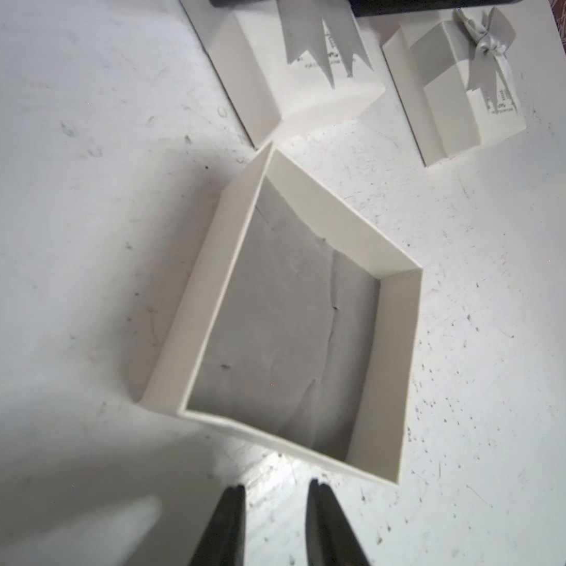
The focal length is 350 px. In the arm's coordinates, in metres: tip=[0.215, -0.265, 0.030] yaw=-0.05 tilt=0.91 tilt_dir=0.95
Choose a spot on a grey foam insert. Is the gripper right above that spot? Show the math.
Grey foam insert: pixel (283, 368)
Where the gripper would land: (242, 486)
Offset right in the picture ≈ 0.008 m
Offset up in the picture ≈ 0.034 m
Picture right, in the arm's axes = (cos(yaw), sin(yaw)) = (cos(-0.05), sin(-0.05)) = (0.999, -0.050)
Picture up, in the arm's axes = (-sin(yaw), cos(yaw)) = (0.050, 0.999)
Move = offset right × picture right + offset up × picture up = 0.008 × (0.999, -0.050) + 0.034 × (0.050, 0.999) = (0.010, 0.034) m
New position = tip + move = (0.215, -0.265) + (0.010, 0.034) = (0.225, -0.231) m
Length of the move = √(0.010² + 0.034²) = 0.035 m
Lined up (within 0.02 m)? 0.035 ≥ 0.02, so no
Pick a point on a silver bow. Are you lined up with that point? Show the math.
Silver bow: pixel (492, 35)
Where the gripper would land: (242, 486)
Offset right in the picture ≈ 0.127 m
Offset up in the picture ≈ 0.209 m
Picture right, in the arm's axes = (cos(yaw), sin(yaw)) = (cos(-0.05), sin(-0.05)) = (0.999, -0.050)
Picture up, in the arm's axes = (-sin(yaw), cos(yaw)) = (0.050, 0.999)
Move = offset right × picture right + offset up × picture up = 0.127 × (0.999, -0.050) + 0.209 × (0.050, 0.999) = (0.137, 0.202) m
New position = tip + move = (0.215, -0.265) + (0.137, 0.202) = (0.352, -0.063) m
Length of the move = √(0.137² + 0.202²) = 0.244 m
Lined up (within 0.02 m)? 0.244 ≥ 0.02, so no
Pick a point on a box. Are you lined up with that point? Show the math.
Box: pixel (286, 99)
Where the gripper would land: (242, 486)
Offset right in the picture ≈ 0.002 m
Offset up in the picture ≈ 0.121 m
Picture right, in the arm's axes = (cos(yaw), sin(yaw)) = (cos(-0.05), sin(-0.05)) = (0.999, -0.050)
Picture up, in the arm's axes = (-sin(yaw), cos(yaw)) = (0.050, 0.999)
Move = offset right × picture right + offset up × picture up = 0.002 × (0.999, -0.050) + 0.121 × (0.050, 0.999) = (0.008, 0.121) m
New position = tip + move = (0.215, -0.265) + (0.008, 0.121) = (0.223, -0.144) m
Length of the move = √(0.008² + 0.121²) = 0.121 m
Lined up (within 0.02 m)? 0.121 ≥ 0.02, so no
